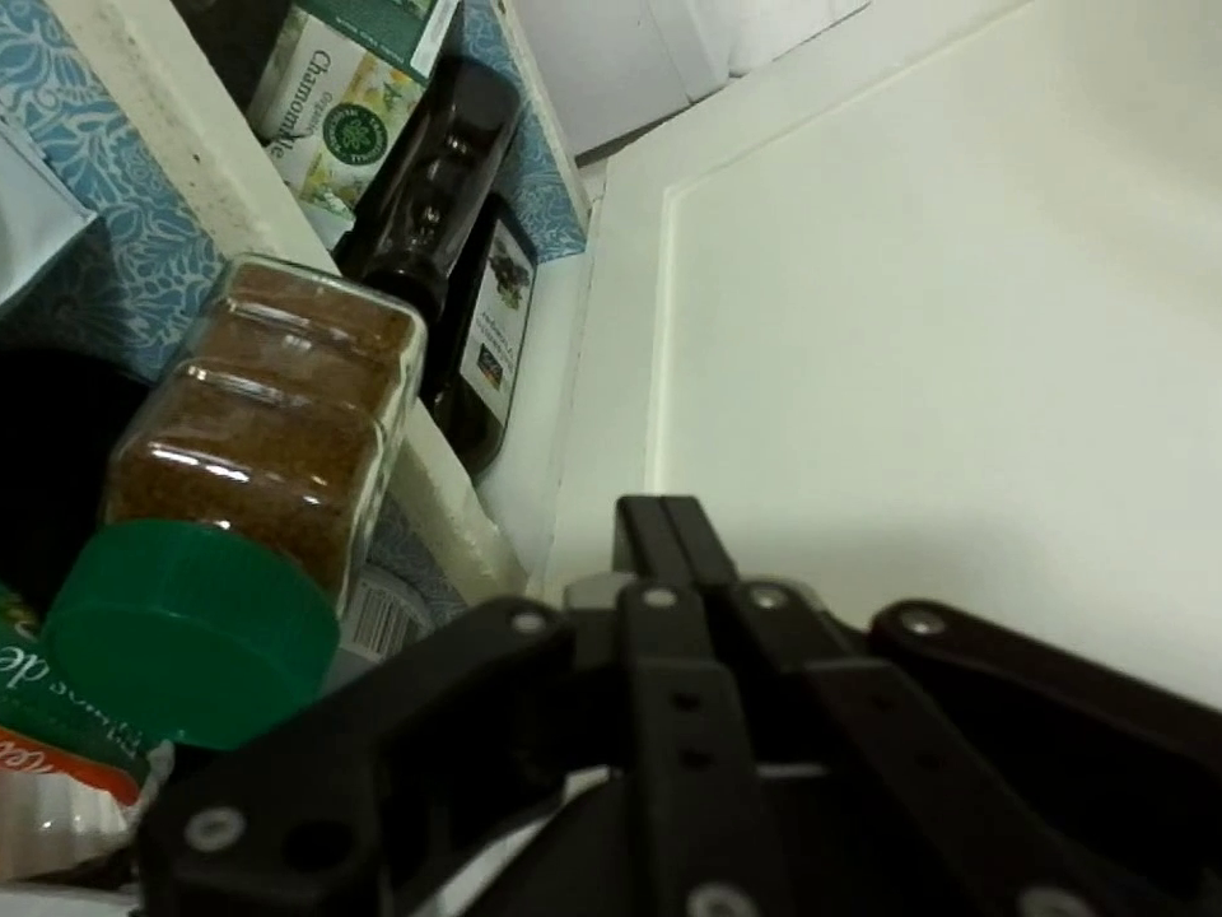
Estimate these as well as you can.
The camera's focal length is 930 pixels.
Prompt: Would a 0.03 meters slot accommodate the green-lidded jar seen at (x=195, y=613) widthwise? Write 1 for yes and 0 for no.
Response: 0

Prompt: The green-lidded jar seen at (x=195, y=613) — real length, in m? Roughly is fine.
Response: 0.13

